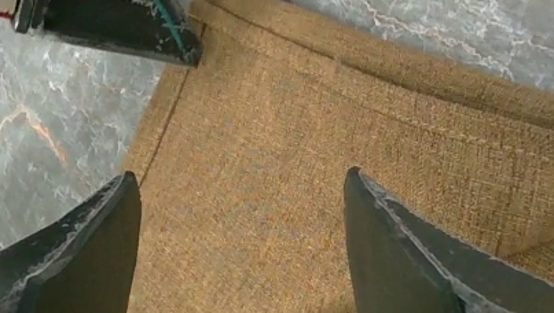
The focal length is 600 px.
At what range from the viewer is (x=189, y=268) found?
0.28 meters

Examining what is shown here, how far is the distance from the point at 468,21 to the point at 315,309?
0.12 metres

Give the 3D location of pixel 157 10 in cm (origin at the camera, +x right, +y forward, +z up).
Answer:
(-5.4, 26.0, 6.5)

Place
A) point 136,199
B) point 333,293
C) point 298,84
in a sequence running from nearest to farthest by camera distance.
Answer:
point 136,199 < point 333,293 < point 298,84

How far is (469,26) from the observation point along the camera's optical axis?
218 mm

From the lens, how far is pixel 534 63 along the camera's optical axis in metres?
0.20

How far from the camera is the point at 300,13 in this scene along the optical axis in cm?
26.5

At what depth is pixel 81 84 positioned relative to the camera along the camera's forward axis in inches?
14.55

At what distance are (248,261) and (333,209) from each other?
4.7cm

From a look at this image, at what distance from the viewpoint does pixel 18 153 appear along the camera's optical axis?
403 millimetres

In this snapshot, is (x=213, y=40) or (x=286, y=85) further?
(x=213, y=40)

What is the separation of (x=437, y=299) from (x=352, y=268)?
6.1cm

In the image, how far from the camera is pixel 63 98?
14.97 inches

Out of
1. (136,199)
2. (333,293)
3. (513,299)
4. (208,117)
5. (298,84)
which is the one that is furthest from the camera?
(208,117)

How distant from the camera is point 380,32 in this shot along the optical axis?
24.1 cm

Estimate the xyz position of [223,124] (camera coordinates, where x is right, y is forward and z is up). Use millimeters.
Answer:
(-26, 282, 16)

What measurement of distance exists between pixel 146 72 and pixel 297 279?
0.502ft

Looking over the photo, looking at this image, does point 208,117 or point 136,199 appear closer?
point 136,199

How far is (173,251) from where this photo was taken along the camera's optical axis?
11.16 inches

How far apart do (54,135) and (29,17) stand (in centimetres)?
17.1

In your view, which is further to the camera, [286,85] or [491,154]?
[286,85]

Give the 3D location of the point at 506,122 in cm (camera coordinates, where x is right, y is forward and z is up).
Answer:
(7.7, 20.3, 1.2)

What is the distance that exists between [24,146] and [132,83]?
117 millimetres
